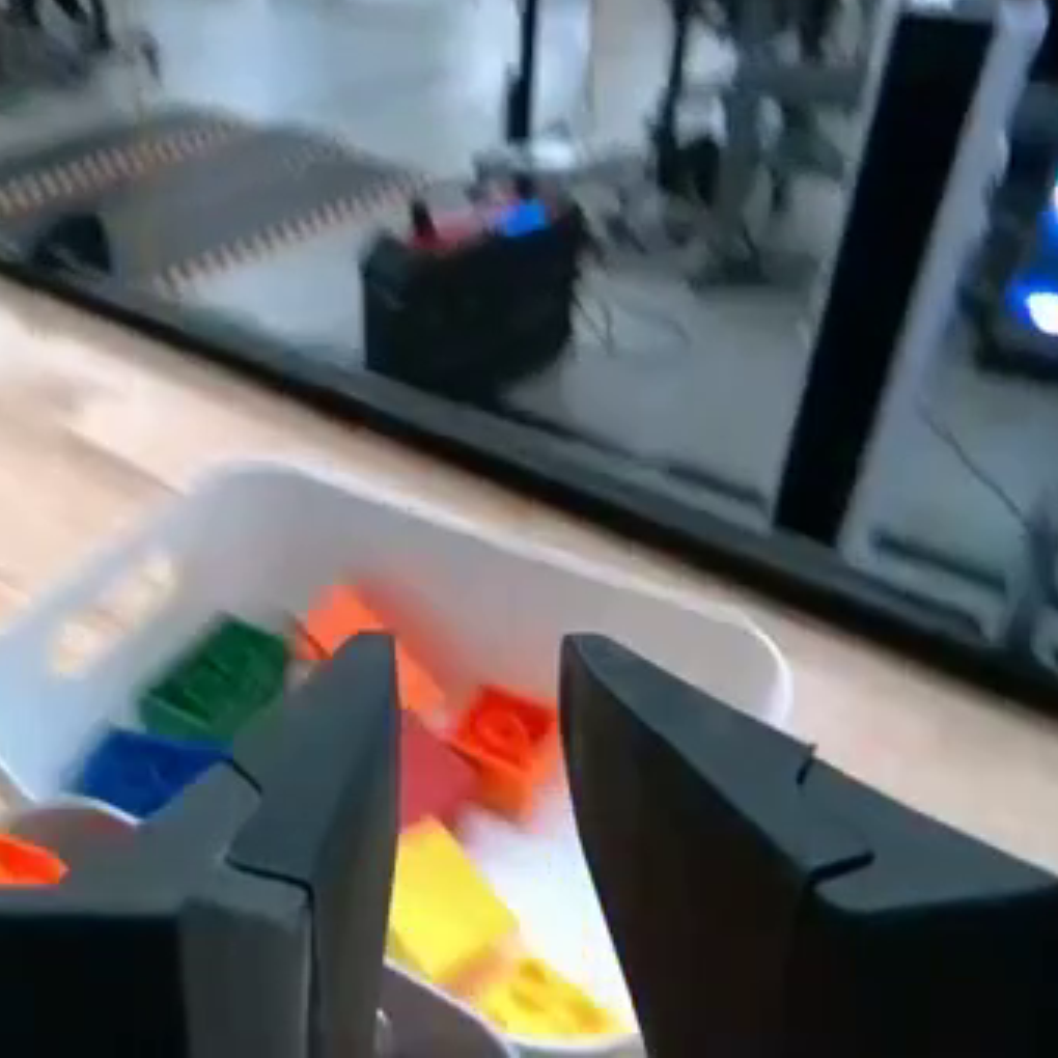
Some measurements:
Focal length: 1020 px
Suppose the image is mirrored across its vertical midline. Is the green block at pixel (219, 686) then left or right of centre? -> Right.
Would turning the camera left reduce the error in centring the green block at pixel (219, 686)? -> Yes.
